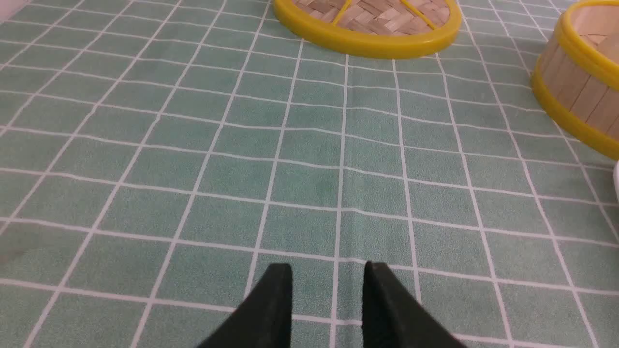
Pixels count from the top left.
<question>How far back from the lens is point x=267, y=320?</question>
<answer>~8.5 centimeters</answer>
<question>depth of point x=207, y=219</question>
<answer>~27.0 centimeters</answer>
<question>How far does the camera sit from point x=444, y=113?</question>
<answer>~38.4 centimeters</answer>
<question>Which is further into the scene, point x=41, y=16 or point x=449, y=281?</question>
<answer>Point x=41, y=16</answer>
<question>How much distance separates the camera from point x=378, y=24?</question>
<answer>~45.4 centimeters</answer>
<question>Is point x=318, y=267 less than 50 centimeters out from the lens? Answer yes or no.</question>
<answer>Yes</answer>
